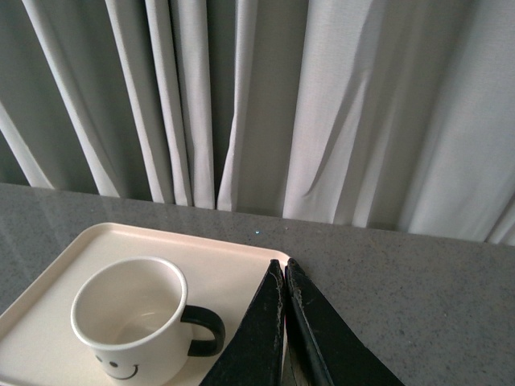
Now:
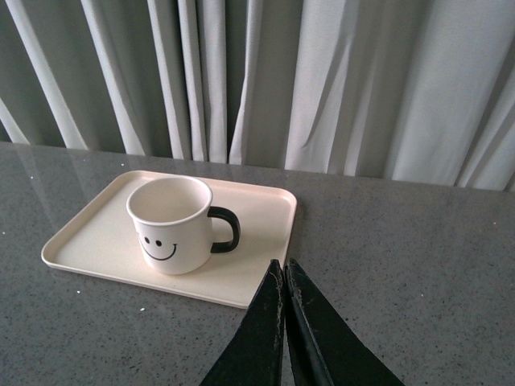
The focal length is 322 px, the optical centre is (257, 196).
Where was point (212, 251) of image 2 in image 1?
[190, 353]
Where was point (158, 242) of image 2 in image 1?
[113, 363]
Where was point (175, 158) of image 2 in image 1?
[154, 201]
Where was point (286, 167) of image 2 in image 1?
[285, 216]
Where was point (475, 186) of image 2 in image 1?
[509, 242]
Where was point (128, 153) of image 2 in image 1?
[100, 194]
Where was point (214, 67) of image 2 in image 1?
[196, 104]
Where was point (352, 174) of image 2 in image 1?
[363, 224]
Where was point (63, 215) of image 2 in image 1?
[10, 287]
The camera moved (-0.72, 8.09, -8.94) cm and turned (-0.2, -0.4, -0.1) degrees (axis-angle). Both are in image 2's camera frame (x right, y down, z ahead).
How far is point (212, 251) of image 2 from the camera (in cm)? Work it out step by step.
Same point in image 1: (190, 353)
Lens distortion: small
Corrected for the turn = (190, 353) rotated by (0.2, 0.4, 0.1) degrees = (192, 351)
Parallax in y = 351 − 251 = 100 px
Pixels from centre = 351 − 196 = 155 px
Depth = (focal length × move down − pixels from centre × move ahead) / parallax = (322 × 8.09 − 155 × (-8.94)) / 100 = (2604.98 − (-1385.7)) / 100 = 3990.68 / 100 = 39.9 cm
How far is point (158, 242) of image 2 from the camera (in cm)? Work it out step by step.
Same point in image 1: (113, 363)
Lens distortion: small
Corrected for the turn = (113, 363) rotated by (0.2, 0.4, 0.1) degrees = (116, 361)
Parallax in y = 361 − 242 = 119 px
Pixels from centre = 361 − 196 = 165 px
Depth = (focal length × move down − pixels from centre × move ahead) / parallax = (322 × 8.09 − 165 × (-8.94)) / 119 = (2604.98 − (-1475.1)) / 119 = 4080.08 / 119 = 34.3 cm
